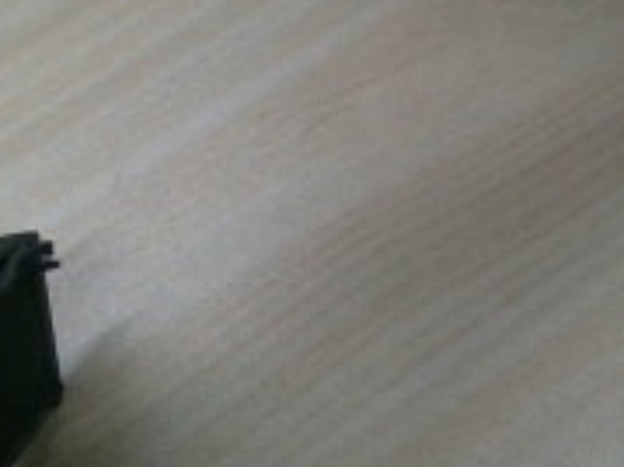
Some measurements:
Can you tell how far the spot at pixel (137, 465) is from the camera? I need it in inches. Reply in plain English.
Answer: The distance between the lens and the spot at pixel (137, 465) is 3.9in.
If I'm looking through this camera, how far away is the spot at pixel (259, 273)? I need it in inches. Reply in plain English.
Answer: Relative to the camera, the spot at pixel (259, 273) sits at a depth of 4.3in.
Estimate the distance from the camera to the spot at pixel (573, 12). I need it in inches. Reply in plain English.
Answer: Along the camera's viewing axis, the spot at pixel (573, 12) is 4.9in out.
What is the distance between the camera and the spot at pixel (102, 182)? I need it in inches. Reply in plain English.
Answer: The spot at pixel (102, 182) is at a depth of 4.5in.
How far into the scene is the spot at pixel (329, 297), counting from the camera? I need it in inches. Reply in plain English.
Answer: From the lens, the spot at pixel (329, 297) is about 4.2in away.
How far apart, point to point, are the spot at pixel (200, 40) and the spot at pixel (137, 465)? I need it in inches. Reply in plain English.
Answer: The direct distance between the spot at pixel (200, 40) and the spot at pixel (137, 465) works out to 2.7in.
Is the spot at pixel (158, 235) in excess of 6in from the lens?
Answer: no
